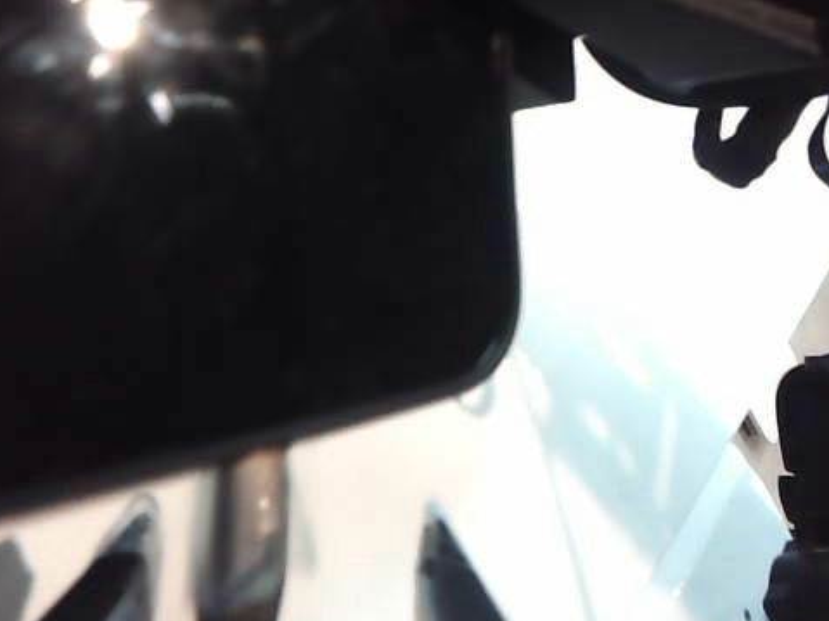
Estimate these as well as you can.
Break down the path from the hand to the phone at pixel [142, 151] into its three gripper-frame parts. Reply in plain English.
It needs 1.2 centimetres left, 4.9 centimetres up and 0.4 centimetres forward.
